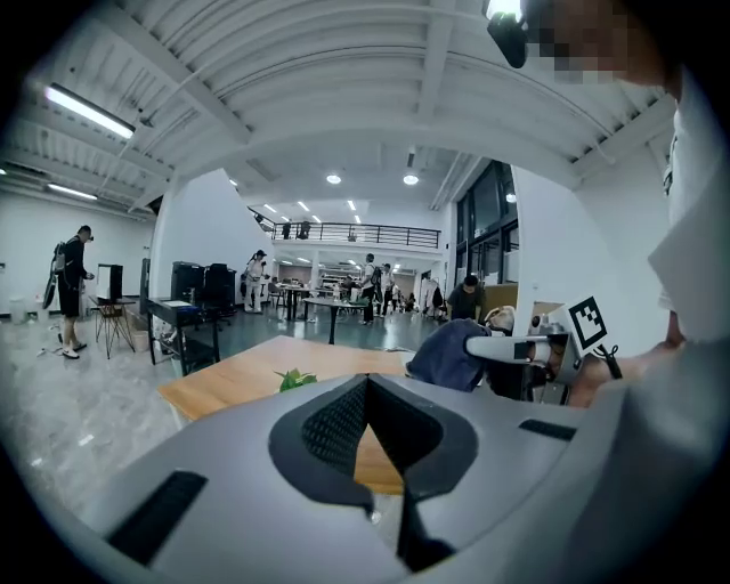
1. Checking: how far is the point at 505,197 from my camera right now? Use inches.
Approx. 123.8 in.
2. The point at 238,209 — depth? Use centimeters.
Approx. 374.4 cm.
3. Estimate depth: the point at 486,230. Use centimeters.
Approx. 379.0 cm.
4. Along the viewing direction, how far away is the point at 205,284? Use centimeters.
Approx. 257.8 cm.
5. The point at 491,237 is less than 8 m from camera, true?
Yep.
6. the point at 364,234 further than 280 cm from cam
Yep.
